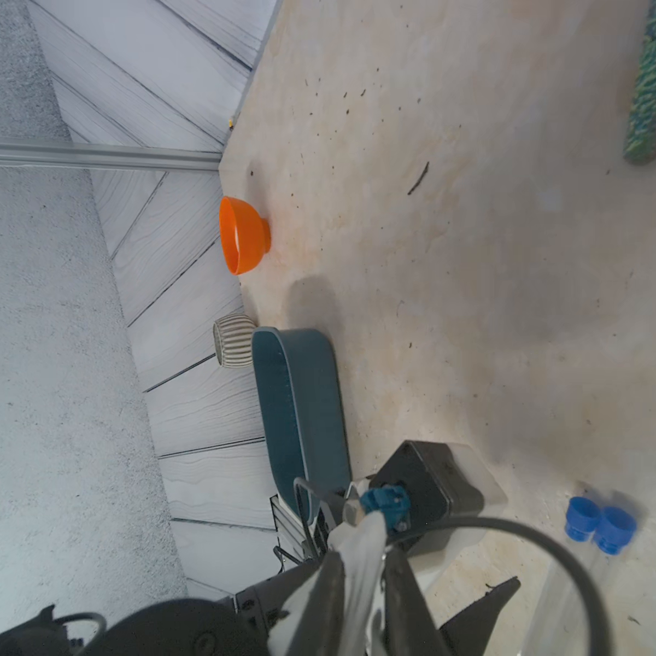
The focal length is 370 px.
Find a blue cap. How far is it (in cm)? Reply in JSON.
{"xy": [581, 515], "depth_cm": 20.2}
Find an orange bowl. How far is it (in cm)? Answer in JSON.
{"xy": [242, 226], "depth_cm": 52.8}
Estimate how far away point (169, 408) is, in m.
0.718
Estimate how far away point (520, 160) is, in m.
0.211
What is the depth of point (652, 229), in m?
0.164
